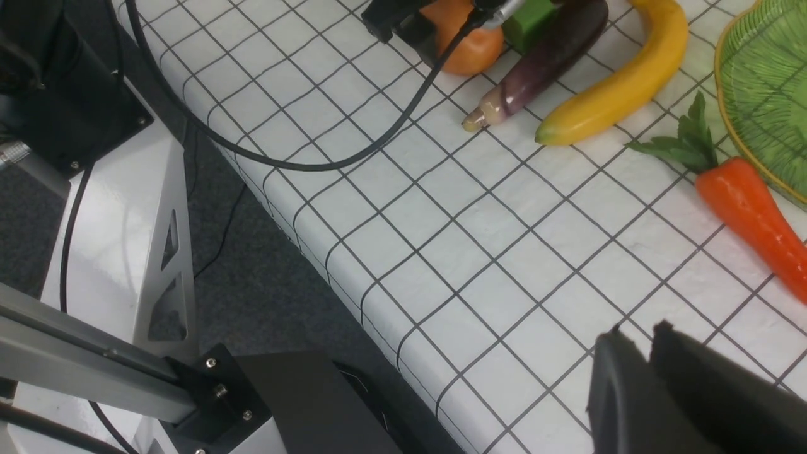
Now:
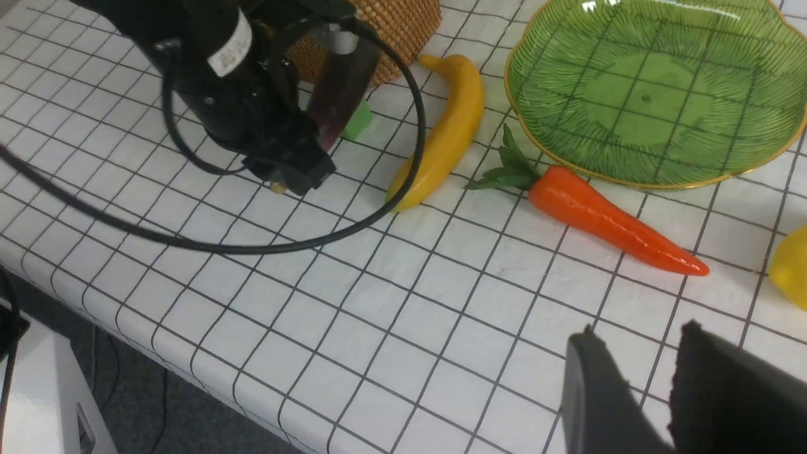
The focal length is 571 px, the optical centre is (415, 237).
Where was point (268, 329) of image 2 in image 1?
[378, 212]
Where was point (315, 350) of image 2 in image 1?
[417, 250]
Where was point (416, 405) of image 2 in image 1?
[499, 339]
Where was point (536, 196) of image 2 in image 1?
[706, 183]
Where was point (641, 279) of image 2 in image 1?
[780, 309]
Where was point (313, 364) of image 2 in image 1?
[410, 262]
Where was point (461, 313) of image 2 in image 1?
[576, 270]
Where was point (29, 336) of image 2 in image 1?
[149, 131]
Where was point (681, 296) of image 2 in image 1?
out of view
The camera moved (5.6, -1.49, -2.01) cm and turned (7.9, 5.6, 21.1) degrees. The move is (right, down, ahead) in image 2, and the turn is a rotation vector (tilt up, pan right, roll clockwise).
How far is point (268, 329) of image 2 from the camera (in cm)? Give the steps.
Same point in image 1: (378, 212)
Lens distortion: small
Without the rotation = (378, 212) rotated by (-7.9, -5.6, -21.1) degrees = (330, 315)
Disparity in x = 330 − 268 = 62 px
Pixels from centre = 330 − 415 = -85 px
Depth = (focal length × move right − pixels from centre × move ahead) ÷ disparity = (571 × 5.6 − (-85) × (-2.01)) ÷ 62 = (3197.6 − 170.85) ÷ 62 = 3026.75 ÷ 62 = 48.8 cm
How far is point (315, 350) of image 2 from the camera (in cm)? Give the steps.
Same point in image 1: (417, 250)
Lens distortion: small
Without the rotation = (417, 250) rotated by (-7.9, -5.6, -21.1) degrees = (381, 337)
Disparity in x = 381 − 315 = 66 px
Pixels from centre = 381 − 415 = -34 px
Depth = (focal length × move right − pixels from centre × move ahead) ÷ disparity = (571 × 5.6 − (-34) × (-2.01)) ÷ 66 = (3197.6 − 68.34) ÷ 66 = 3129.26 ÷ 66 = 47.4 cm
